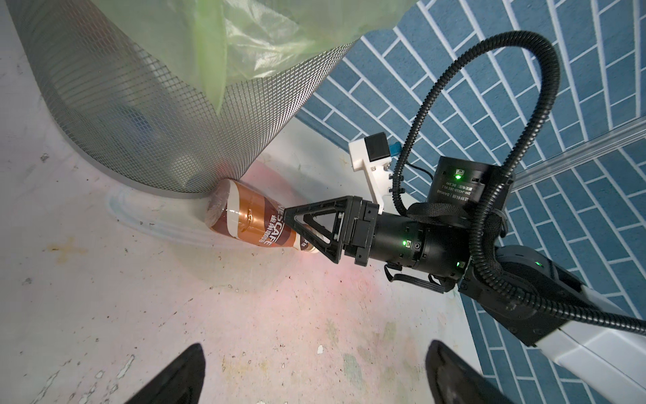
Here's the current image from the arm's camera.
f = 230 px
(1) What distance separates point <111, 298> from the camera (centimetres)?
Solution: ~20.3 cm
(2) which is nearer, point <134, 74> or point <497, 270>
Solution: point <134, 74>
(3) Looking at this photo, would you say point <452, 311> is nearer to the camera than the brown bottle near <248, 216>?
Solution: no
